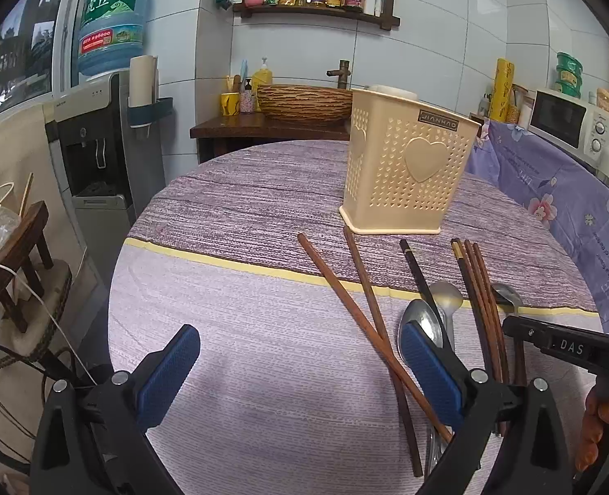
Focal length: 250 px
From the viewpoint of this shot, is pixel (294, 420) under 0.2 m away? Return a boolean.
True
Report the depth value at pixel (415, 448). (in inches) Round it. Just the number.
4
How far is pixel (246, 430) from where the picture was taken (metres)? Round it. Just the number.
0.11
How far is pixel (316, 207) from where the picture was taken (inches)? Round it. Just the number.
13
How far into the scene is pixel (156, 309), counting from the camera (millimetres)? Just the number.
173
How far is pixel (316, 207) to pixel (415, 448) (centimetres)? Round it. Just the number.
28
